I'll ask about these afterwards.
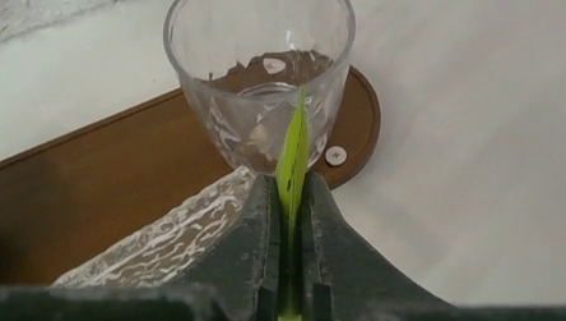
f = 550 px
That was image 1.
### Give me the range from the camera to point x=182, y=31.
24.8 centimeters

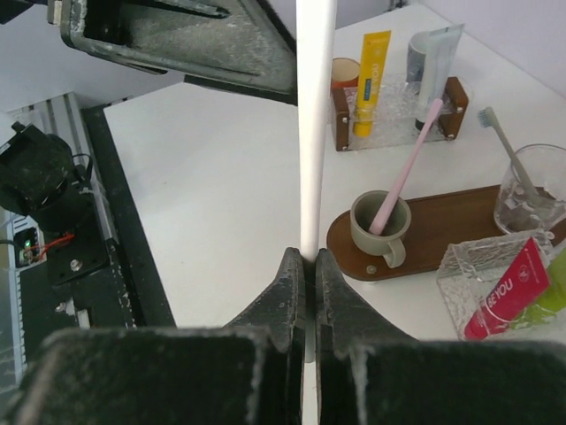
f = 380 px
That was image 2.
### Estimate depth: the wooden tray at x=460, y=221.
45.8 centimeters

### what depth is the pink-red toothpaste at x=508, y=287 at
31.7 centimeters

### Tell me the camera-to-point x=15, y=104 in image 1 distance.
36.8 centimeters

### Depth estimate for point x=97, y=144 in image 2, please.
67.2 centimeters

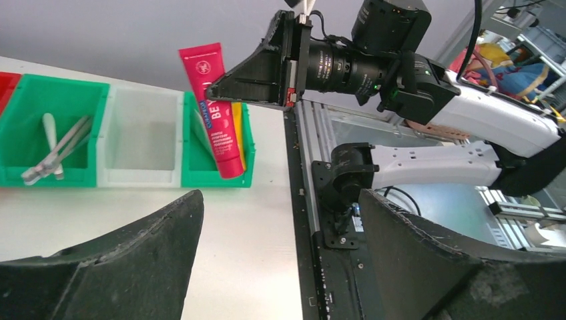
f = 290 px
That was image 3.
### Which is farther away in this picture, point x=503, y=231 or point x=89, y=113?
Point x=503, y=231

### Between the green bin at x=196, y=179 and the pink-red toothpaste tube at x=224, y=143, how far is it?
18.8 centimeters

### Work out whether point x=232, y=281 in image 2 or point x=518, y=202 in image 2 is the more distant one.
Point x=232, y=281 in image 2

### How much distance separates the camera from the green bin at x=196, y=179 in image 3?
48.3 centimeters

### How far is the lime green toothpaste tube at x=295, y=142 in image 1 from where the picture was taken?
12.5 centimeters

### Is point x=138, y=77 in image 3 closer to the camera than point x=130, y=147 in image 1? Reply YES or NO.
NO

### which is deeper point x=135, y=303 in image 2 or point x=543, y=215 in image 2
Point x=135, y=303 in image 2

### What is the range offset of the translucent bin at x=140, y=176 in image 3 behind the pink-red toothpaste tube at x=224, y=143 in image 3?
12.8 centimeters

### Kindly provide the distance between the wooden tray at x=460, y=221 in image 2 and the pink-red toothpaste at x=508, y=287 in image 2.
15.3 centimeters

